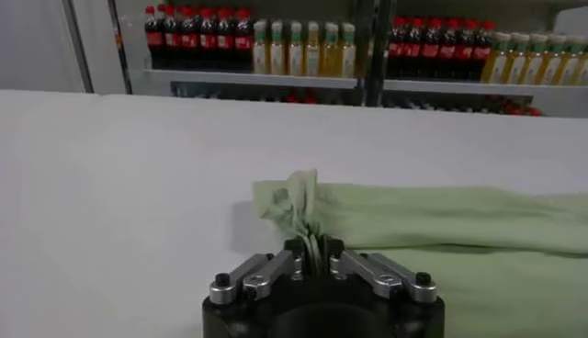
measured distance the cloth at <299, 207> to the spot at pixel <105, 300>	15cm
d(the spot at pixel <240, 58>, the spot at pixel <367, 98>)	54cm
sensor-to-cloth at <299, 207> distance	26cm
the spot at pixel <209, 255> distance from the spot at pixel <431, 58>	130cm
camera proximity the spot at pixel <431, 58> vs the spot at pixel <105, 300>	The spot at pixel <105, 300>
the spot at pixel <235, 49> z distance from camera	123cm
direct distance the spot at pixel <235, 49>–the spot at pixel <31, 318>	120cm
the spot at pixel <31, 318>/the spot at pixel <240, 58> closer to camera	The spot at pixel <31, 318>
